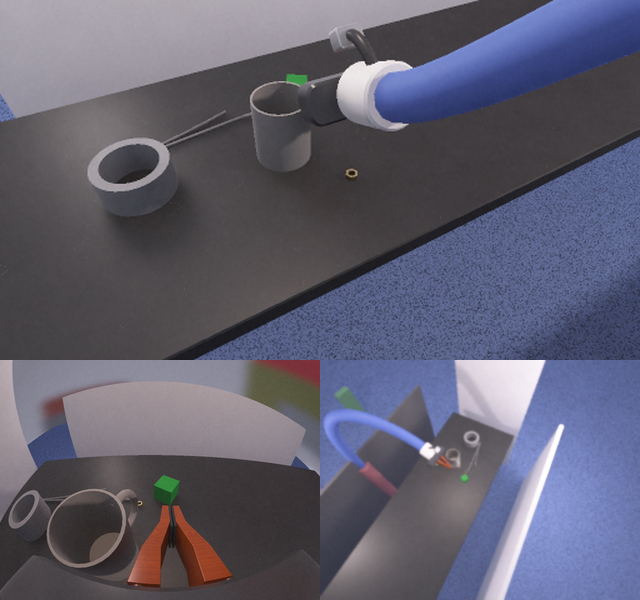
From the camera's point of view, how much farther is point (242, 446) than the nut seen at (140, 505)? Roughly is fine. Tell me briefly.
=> It's 15 inches farther away.
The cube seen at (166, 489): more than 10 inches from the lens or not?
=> Nope.
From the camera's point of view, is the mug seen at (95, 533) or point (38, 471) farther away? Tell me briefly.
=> Probably point (38, 471).
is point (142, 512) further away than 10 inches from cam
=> Nope.
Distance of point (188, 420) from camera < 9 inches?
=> Nope.
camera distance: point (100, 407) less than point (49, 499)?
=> Nope.
